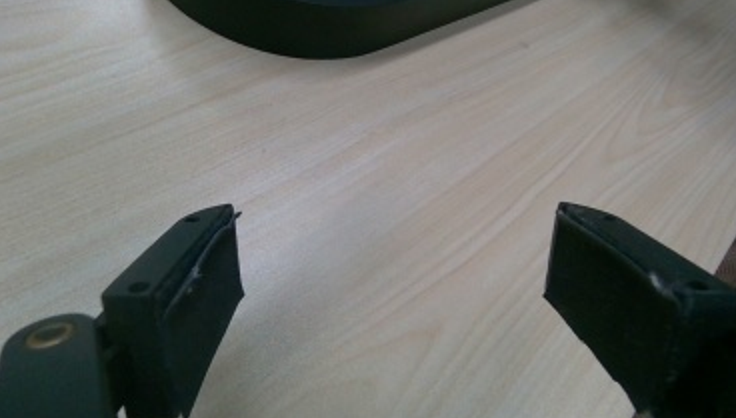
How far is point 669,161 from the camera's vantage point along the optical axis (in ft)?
0.81

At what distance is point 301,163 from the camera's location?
0.17 metres

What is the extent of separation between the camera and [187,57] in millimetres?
174

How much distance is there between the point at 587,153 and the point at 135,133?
21.0cm

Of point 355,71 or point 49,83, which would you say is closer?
point 49,83

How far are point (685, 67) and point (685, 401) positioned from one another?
315 millimetres

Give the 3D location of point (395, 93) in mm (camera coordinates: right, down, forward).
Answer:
(12, -54, 203)

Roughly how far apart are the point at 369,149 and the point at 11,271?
0.420 feet

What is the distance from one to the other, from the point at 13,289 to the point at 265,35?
0.420 feet

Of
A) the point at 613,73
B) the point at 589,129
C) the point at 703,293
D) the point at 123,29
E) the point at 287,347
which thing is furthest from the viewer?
the point at 613,73

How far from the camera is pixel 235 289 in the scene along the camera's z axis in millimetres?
95

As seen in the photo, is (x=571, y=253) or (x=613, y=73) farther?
(x=613, y=73)

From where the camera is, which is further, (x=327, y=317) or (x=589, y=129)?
(x=589, y=129)

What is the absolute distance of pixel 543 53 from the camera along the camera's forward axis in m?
0.26

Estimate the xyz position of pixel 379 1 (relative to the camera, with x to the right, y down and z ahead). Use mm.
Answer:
(5, -89, 185)

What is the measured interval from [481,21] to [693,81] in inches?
6.37

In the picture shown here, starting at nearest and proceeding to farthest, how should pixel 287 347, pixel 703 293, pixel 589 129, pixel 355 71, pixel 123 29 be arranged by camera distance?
pixel 703 293, pixel 287 347, pixel 123 29, pixel 355 71, pixel 589 129

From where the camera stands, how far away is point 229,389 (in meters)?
0.12

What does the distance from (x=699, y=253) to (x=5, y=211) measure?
0.942 ft

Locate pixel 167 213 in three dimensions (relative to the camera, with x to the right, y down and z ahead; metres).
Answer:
(-0.068, 0.001, 0.143)

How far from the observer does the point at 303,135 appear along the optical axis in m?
0.17

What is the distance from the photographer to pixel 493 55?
24.0 cm

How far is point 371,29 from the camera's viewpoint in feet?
0.64
